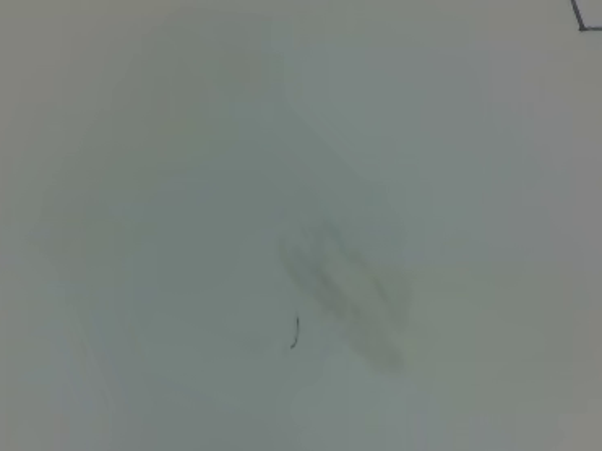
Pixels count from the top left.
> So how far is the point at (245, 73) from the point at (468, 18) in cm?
12.0
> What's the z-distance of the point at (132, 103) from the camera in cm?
47.0
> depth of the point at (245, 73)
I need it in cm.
48.5
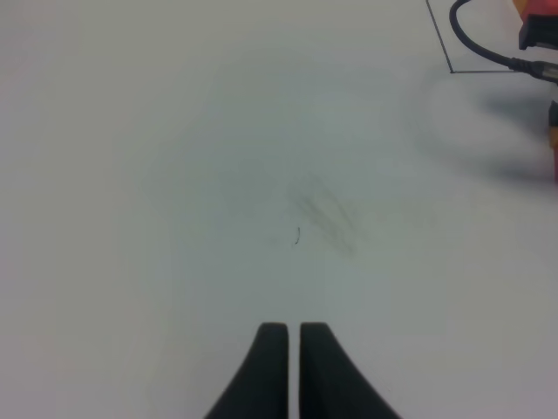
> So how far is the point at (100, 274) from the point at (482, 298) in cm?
25.6
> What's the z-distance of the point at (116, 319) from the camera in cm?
34.2
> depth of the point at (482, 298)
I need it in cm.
35.5
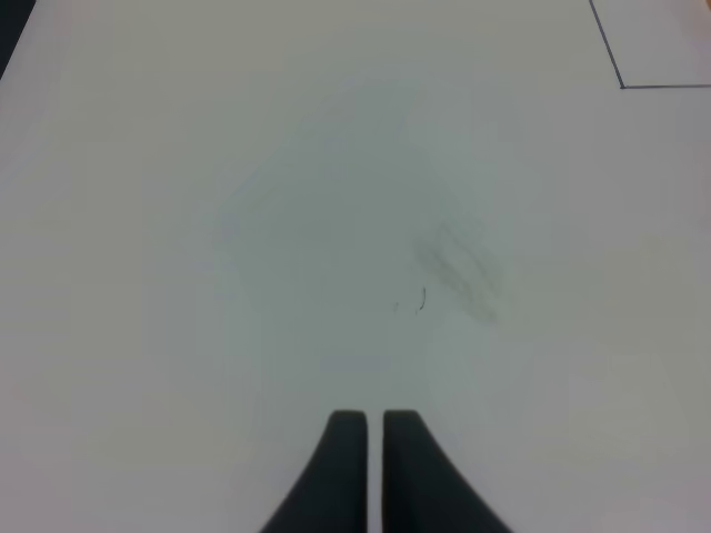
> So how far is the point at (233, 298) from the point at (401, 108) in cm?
18.1
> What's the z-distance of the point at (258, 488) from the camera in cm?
32.3
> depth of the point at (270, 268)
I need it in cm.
39.2
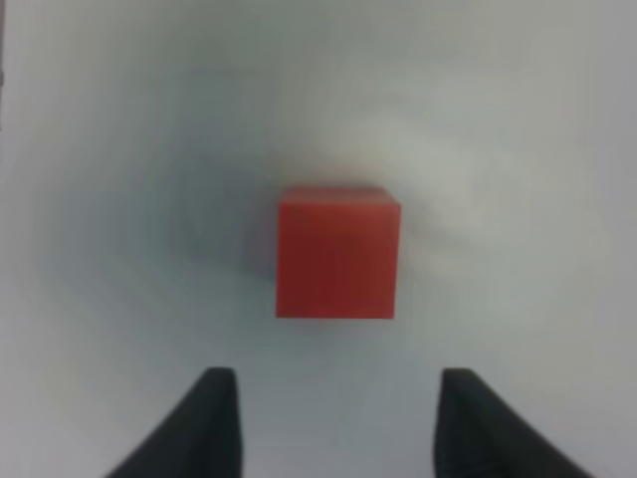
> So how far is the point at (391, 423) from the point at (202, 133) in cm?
14.7
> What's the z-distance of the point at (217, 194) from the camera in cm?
24.5
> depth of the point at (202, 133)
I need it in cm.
23.9
